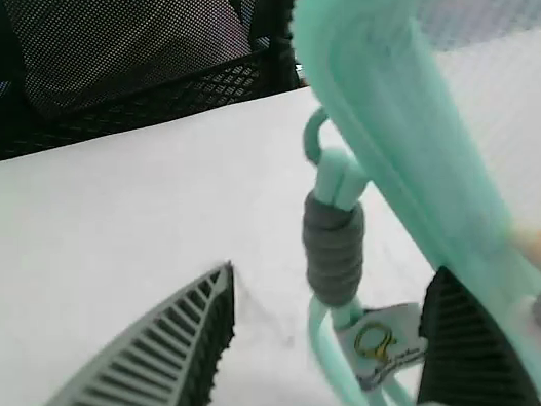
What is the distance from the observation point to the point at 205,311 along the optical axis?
12.0 cm

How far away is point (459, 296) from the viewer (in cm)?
12.2

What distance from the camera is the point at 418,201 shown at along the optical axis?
12.5 centimetres

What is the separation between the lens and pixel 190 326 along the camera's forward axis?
11.4 centimetres

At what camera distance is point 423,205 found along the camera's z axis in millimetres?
125

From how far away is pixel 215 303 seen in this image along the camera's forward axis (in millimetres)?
124

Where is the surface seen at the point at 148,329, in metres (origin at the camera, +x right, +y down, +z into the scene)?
(-0.029, 0.030, 0.111)

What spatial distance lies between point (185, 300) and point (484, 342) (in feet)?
0.230

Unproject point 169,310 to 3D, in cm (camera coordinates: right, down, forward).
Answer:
(-2.5, 2.7, 11.6)

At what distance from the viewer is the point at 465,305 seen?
118mm

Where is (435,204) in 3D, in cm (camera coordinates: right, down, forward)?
(4.4, 0.0, 12.6)

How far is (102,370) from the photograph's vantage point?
0.099 meters

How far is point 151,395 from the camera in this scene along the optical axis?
3.79 inches
